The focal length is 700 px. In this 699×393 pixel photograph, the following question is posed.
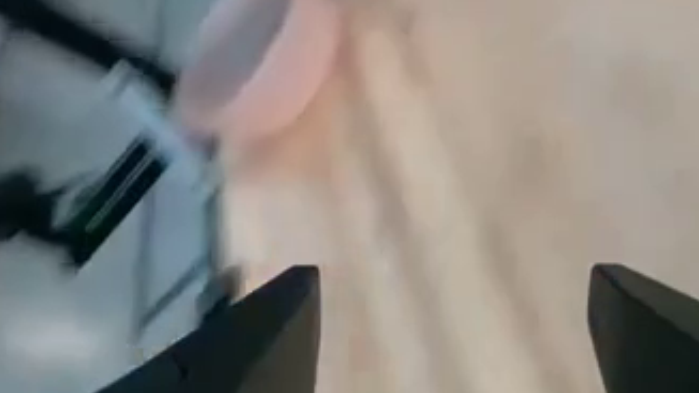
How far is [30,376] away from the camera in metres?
3.423

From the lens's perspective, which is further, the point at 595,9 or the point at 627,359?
the point at 595,9

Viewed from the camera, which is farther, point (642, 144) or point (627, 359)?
point (642, 144)

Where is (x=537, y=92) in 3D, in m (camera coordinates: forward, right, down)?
(0.374, 0.104, -0.057)

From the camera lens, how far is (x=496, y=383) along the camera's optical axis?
1.054ft

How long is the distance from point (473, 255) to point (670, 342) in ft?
0.941

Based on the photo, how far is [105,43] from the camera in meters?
0.642

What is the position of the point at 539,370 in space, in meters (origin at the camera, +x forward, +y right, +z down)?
(0.306, 0.085, 0.078)

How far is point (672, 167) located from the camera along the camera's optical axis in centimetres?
29.3

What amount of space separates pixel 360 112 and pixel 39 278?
3.881 meters

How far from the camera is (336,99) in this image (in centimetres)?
53.7

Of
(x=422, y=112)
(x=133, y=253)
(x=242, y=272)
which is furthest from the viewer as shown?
(x=133, y=253)

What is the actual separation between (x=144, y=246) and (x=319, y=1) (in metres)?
2.724

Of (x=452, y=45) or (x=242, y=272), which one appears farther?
(x=242, y=272)

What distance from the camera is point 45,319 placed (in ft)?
11.838

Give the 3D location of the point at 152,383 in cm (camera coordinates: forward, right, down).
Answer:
(6.8, -1.9, 1.8)

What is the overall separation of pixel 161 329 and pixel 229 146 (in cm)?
213.4

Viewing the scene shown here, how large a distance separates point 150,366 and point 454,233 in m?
0.319

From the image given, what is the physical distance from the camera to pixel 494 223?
36.2 cm

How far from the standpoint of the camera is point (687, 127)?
296mm

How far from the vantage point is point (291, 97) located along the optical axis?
1.790 feet

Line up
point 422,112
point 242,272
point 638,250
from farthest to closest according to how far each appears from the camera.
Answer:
point 242,272 → point 422,112 → point 638,250

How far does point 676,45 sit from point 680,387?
0.923 feet
